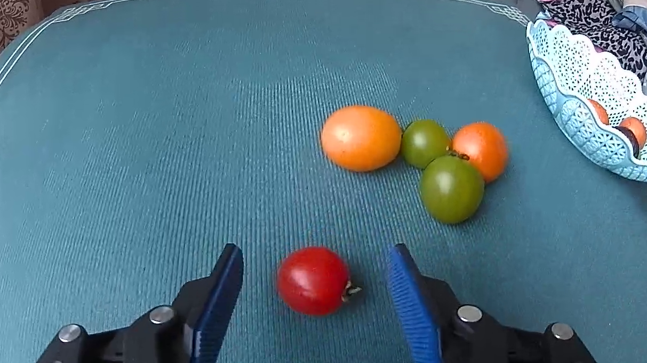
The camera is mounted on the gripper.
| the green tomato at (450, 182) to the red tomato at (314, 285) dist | 82 mm |
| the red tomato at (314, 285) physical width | 28 mm |
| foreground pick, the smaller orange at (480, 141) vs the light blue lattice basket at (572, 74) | the smaller orange |
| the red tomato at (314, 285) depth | 118 mm |
